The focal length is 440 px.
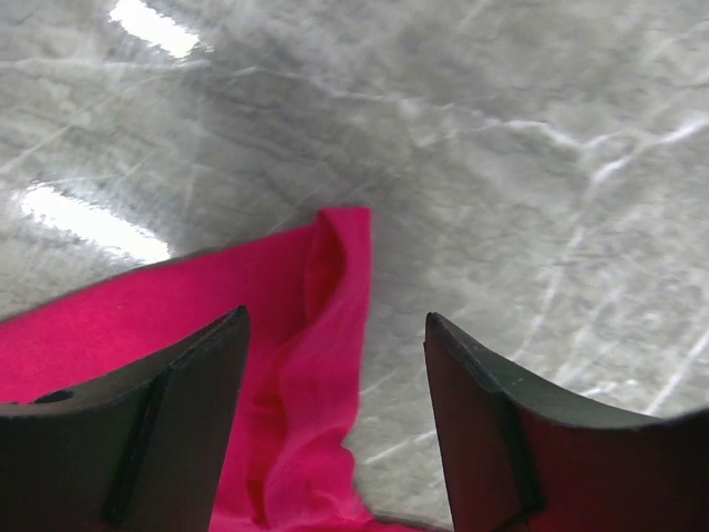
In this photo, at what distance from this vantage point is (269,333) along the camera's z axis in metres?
0.180

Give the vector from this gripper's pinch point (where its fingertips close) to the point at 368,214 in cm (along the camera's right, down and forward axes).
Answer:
(1.2, -3.9, 1.8)

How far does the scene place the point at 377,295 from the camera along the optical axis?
190 mm

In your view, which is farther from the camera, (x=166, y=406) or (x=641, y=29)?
(x=641, y=29)

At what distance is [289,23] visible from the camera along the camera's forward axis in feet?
0.467

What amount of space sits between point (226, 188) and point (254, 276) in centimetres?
3.5

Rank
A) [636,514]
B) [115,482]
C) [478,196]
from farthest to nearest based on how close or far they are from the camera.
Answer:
[478,196]
[115,482]
[636,514]

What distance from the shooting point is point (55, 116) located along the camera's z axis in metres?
0.136

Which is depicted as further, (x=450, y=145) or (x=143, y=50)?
(x=450, y=145)

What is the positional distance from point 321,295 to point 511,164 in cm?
9.7

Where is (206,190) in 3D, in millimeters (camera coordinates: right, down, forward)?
(-53, -28, 156)

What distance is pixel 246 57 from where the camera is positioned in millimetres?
143

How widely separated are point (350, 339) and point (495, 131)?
0.104m

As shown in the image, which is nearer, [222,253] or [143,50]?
[143,50]

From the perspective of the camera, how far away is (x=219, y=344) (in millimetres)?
119

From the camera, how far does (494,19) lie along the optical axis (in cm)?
15.8

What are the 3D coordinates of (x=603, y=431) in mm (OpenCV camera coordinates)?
(25, 17, 43)

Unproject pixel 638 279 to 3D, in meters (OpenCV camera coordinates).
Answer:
(0.150, 0.006, 0.226)

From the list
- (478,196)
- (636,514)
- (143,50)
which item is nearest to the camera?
(636,514)

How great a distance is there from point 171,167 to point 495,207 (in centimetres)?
13.1

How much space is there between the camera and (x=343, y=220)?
16.2 cm

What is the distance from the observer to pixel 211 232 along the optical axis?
0.162 metres

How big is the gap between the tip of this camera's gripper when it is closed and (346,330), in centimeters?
2.8

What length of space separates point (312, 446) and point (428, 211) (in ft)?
0.363

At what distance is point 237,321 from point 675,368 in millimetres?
268

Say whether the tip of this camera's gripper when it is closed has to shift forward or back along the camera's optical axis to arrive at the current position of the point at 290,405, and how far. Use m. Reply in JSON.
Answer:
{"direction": "forward", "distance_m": 0.020}

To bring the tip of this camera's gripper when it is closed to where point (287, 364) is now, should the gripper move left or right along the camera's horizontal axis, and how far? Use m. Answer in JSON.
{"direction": "left", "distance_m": 0.020}
